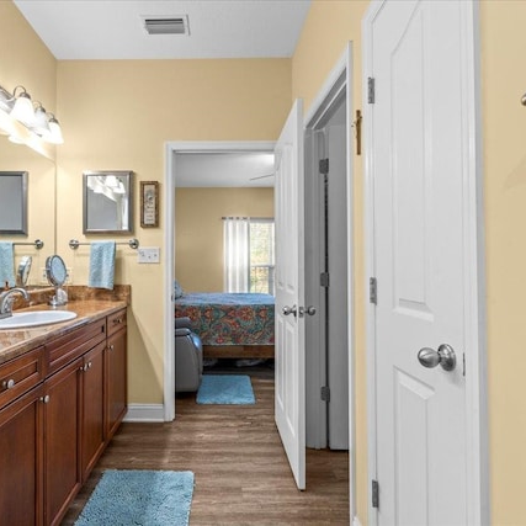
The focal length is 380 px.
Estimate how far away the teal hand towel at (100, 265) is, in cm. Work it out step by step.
Edges: (103, 241), (101, 288)
Real span: about 34.5 cm
Span in the image = sqrt((103 - 101)^2 + (288 - 241)^2) = 47 px
Depth = focal length * real span / span in the image = 380 * 34.5 / 47 = 278.9 cm
